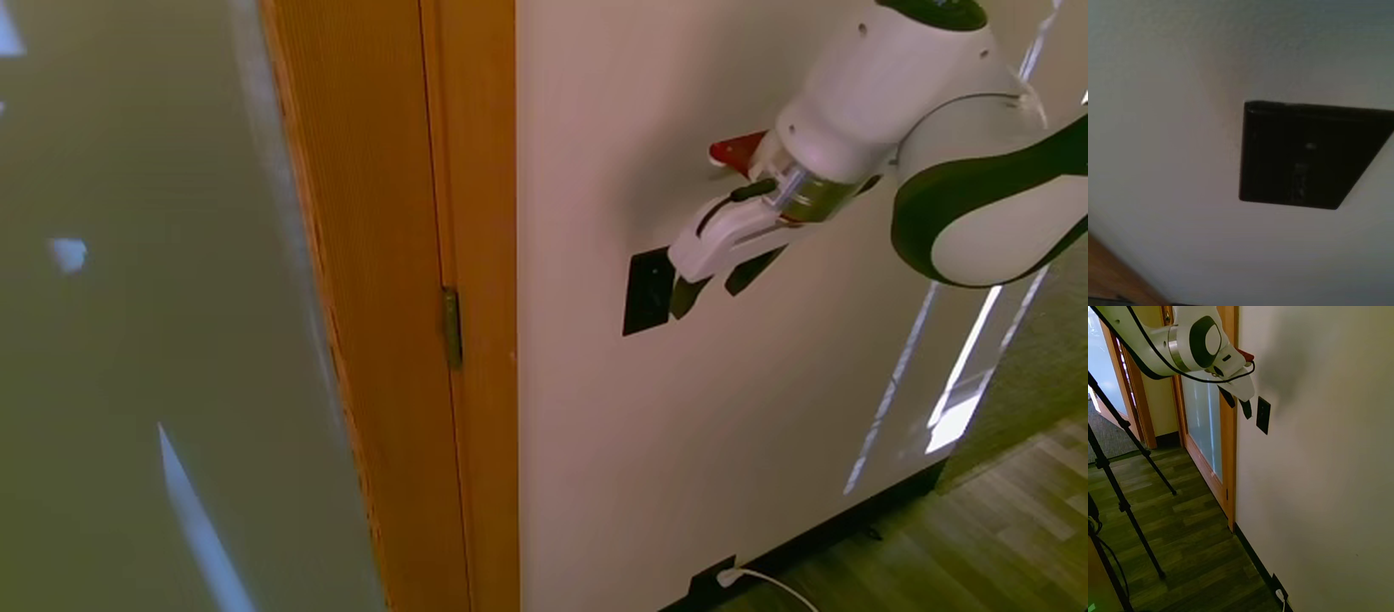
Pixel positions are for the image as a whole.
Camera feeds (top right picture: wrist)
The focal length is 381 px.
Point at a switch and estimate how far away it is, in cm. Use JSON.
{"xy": [1308, 157], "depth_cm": 20.4}
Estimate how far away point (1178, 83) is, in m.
0.17
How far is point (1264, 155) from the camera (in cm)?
20.9
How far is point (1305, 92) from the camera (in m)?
0.16
